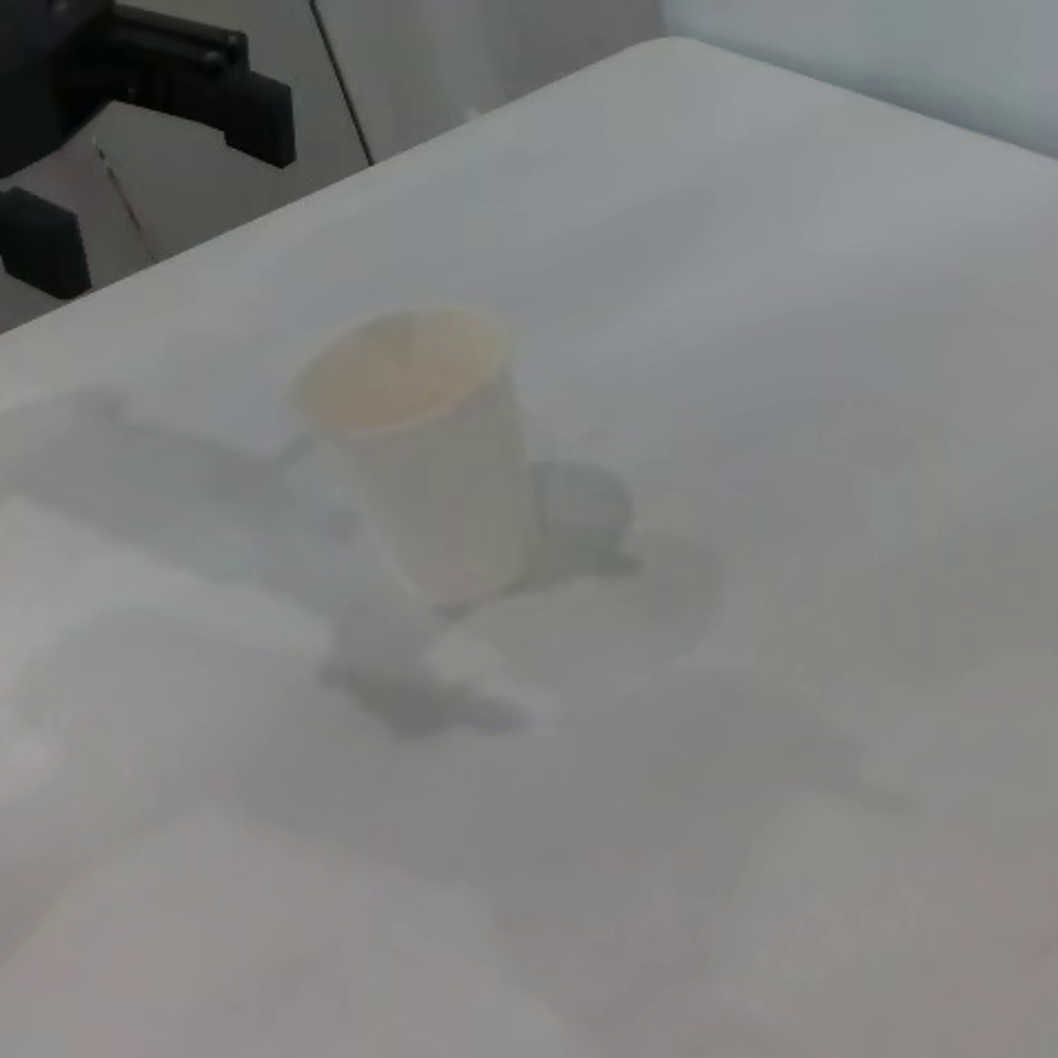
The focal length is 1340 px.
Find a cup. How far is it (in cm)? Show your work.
Pixel: (422, 455)
Opposite edges: (368, 323), (527, 564)
Size in the image = √((527 - 368)² + (564 - 323)²) = 289 px
True size ≈ 9.8 cm
Distance from the camera = focal length · true size / size in the image = 1340 · 9.8 / 289 = 45.4 cm
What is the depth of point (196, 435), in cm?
59.4
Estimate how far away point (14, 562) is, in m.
0.547
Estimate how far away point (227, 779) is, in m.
0.422
